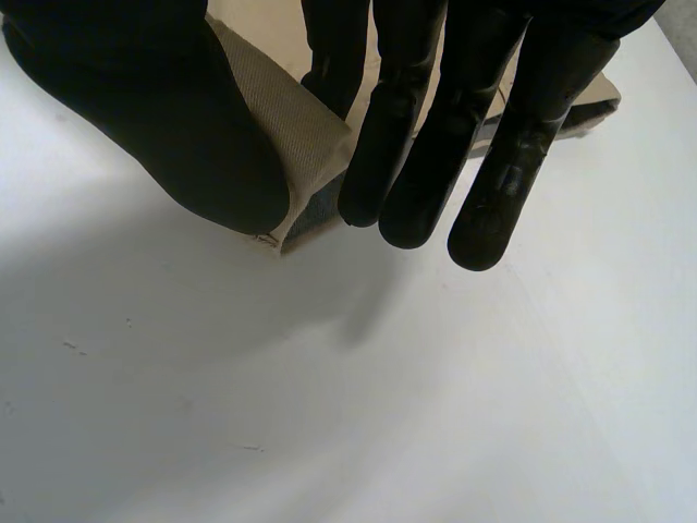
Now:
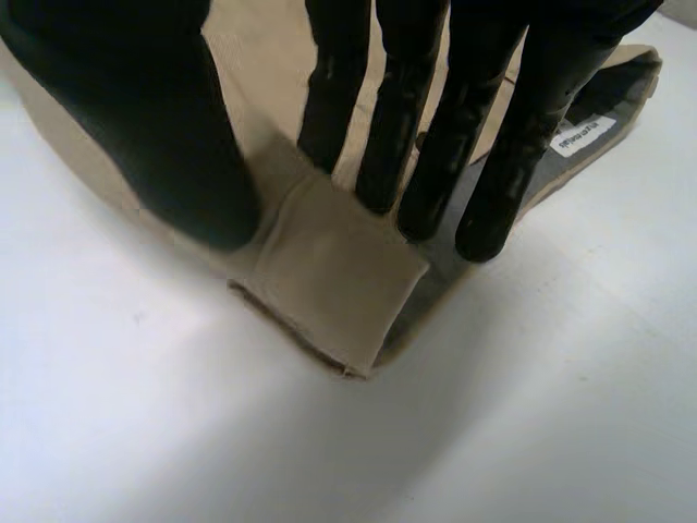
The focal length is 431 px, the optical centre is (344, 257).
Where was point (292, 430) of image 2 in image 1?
[196, 262]
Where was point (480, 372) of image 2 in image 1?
[368, 259]
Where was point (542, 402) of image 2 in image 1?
[408, 295]
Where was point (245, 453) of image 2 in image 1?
[149, 271]
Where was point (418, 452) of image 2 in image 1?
[299, 306]
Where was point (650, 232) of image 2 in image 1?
[541, 190]
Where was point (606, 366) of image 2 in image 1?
[465, 282]
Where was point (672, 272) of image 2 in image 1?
[542, 227]
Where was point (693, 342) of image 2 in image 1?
[533, 282]
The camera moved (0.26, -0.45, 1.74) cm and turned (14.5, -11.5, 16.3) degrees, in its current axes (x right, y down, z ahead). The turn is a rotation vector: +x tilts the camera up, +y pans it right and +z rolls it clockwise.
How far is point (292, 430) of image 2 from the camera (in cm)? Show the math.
Match in image 1: (196, 262)
Lens distortion: small
Without the rotation = (196, 262) rotated by (-14.5, 11.5, -16.3) degrees = (305, 400)
Parallax in y = 400 - 430 = -30 px
Pixels from centre = 400 - 257 = 143 px
Depth = (focal length * move down - pixels from centre * move ahead) / parallax = (431 * (-0.45) - 143 * 1.74) / (-30) = (-193.95 - 248.82) / (-30) = -442.77 / (-30) = 14.8 cm
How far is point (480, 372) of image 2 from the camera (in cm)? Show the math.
Match in image 1: (368, 259)
Lens distortion: small
Without the rotation = (368, 259) rotated by (-14.5, 11.5, -16.3) degrees = (474, 351)
Parallax in y = 351 - 372 = -21 px
Pixels from centre = 351 - 257 = 94 px
Depth = (focal length * move down - pixels from centre * move ahead) / parallax = (431 * (-0.45) - 94 * 1.74) / (-21) = (-193.95 - 163.56) / (-21) = -357.51 / (-21) = 17.0 cm
